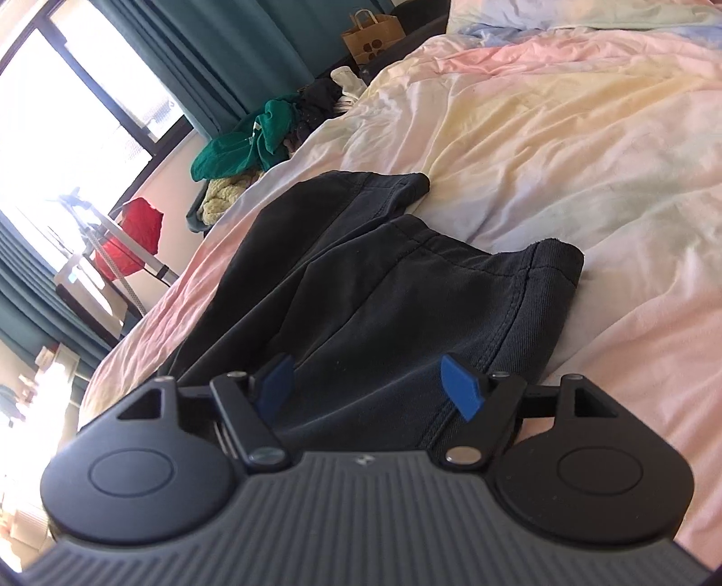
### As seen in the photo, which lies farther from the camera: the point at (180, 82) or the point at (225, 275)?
The point at (180, 82).

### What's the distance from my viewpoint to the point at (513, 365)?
173 mm.

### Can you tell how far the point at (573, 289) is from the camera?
192 mm.

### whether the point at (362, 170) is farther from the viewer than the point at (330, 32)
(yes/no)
No.

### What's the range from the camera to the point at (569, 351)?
184 mm.

